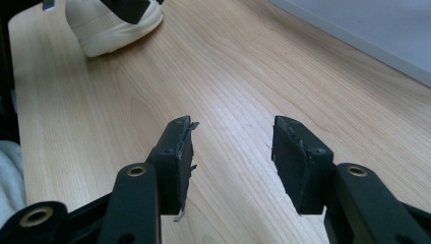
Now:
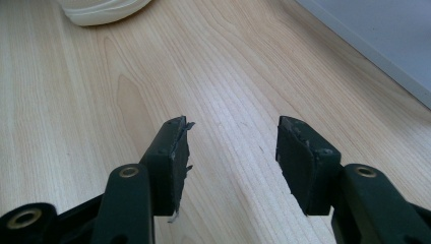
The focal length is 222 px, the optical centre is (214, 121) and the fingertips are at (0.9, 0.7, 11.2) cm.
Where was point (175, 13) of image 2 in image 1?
[174, 38]
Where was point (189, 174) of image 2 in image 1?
[196, 174]
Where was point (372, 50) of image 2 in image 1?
[361, 40]
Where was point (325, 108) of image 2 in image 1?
[324, 100]
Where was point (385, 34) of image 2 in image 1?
[371, 24]
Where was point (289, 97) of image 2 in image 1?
[288, 95]
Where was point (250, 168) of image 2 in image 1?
[259, 165]
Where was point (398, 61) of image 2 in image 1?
[388, 47]
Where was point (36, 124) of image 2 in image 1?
[63, 151]
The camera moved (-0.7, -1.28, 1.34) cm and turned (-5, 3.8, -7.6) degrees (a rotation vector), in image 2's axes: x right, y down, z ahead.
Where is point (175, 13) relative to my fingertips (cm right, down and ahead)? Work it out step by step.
Same point in image 1: (174, 38)
Lens distortion: small
Corrected for the turn = (174, 38) rotated by (5, -3.8, 7.6) degrees = (170, 8)
Shift in x = 170 - 175 = -5 px, too small to triangulate
Depth by eye ≈ 25.4 cm
Right of the camera ≈ -4.6 cm
Down from the camera ≈ -12.5 cm
From the fingertips = (right, down, depth) - fingertips = (-4.6, -12.5, 25.4) - (0.9, 0.7, 11.2) = (-5.5, -13.2, 14.2) cm
Between the fingers? no
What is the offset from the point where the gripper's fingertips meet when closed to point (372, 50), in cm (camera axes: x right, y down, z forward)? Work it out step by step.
Same point in image 1: (361, 40)
Lens distortion: small
Corrected for the turn = (361, 40) rotated by (5, -3.8, 7.6) degrees = (355, 41)
Shift in x = 355 - 372 = -17 px
Pixels from centre = 355 - 214 = 141 px
Depth = (focal length · move right - pixels from centre · move ahead) / shift = (222 · (-0.7) - 141 · 1.34) / (-17) = (-155.4 - 188.94) / (-17) = -344.34 / (-17) = 20.3 cm
Right of the camera ≈ 14.6 cm
Down from the camera ≈ -6.6 cm
From the fingertips = (right, down, depth) - fingertips = (14.6, -6.6, 20.3) - (0.9, 0.7, 11.2) = (13.7, -7.3, 9.1) cm
Between the fingers? no
